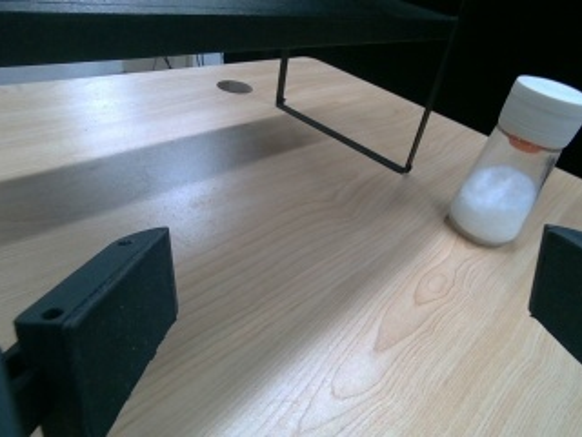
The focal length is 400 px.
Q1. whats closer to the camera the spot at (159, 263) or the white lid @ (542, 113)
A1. the spot at (159, 263)

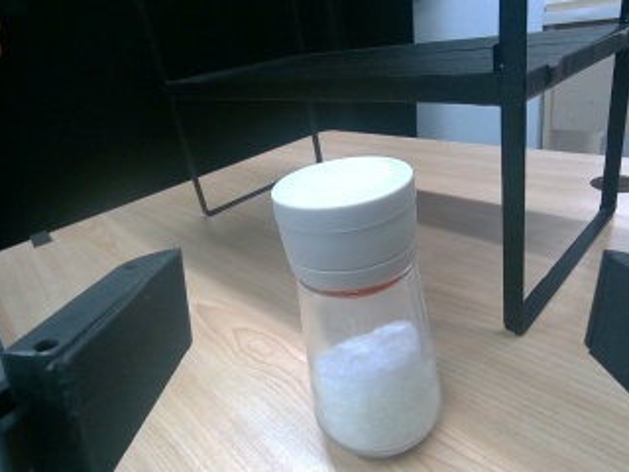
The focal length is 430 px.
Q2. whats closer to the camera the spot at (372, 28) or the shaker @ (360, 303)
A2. the shaker @ (360, 303)

